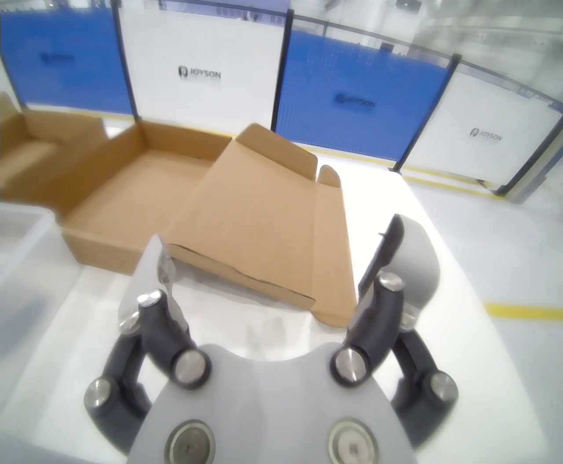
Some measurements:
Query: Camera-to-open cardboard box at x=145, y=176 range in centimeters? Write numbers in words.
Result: Forty-three centimetres.
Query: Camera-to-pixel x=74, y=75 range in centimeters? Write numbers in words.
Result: Two hundred one centimetres.
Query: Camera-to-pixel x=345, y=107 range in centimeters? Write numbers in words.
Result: Two hundred seven centimetres.
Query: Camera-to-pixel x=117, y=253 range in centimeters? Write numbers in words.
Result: Twenty-four centimetres.
